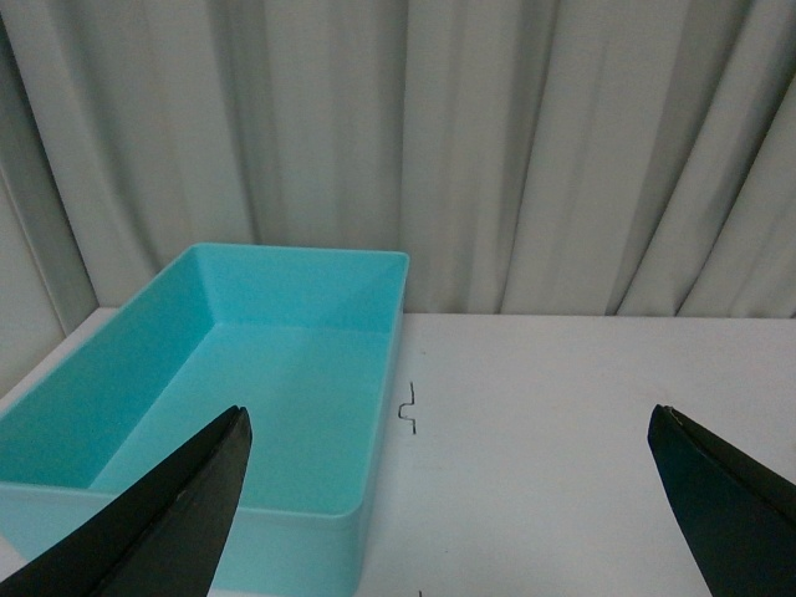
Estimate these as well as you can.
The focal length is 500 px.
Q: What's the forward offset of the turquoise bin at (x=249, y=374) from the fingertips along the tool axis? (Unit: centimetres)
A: 33.1
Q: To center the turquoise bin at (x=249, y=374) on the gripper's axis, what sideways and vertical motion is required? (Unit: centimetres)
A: left 16.2, down 24.9
